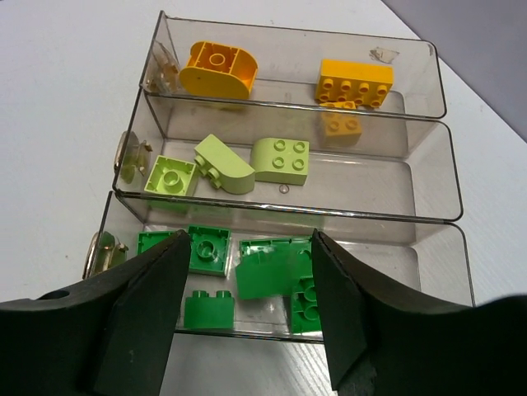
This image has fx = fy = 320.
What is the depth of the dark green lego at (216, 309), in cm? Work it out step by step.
Actual span ≈ 3.2 cm
Edges: (184, 309), (234, 309)
Span in the image = 234 - 184 = 50 px
Depth = focal length * actual span / span in the image = 320 * 3.2 / 50 = 20.5 cm
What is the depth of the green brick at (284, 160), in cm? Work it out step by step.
Actual span ≈ 4.9 cm
Edges: (250, 158), (308, 163)
Span in the image = sqrt((308 - 250)^2 + (163 - 158)^2) = 58 px
Depth = focal length * actual span / span in the image = 320 * 4.9 / 58 = 27.0 cm
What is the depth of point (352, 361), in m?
0.085
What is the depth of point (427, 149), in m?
0.259
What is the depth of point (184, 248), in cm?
14.4
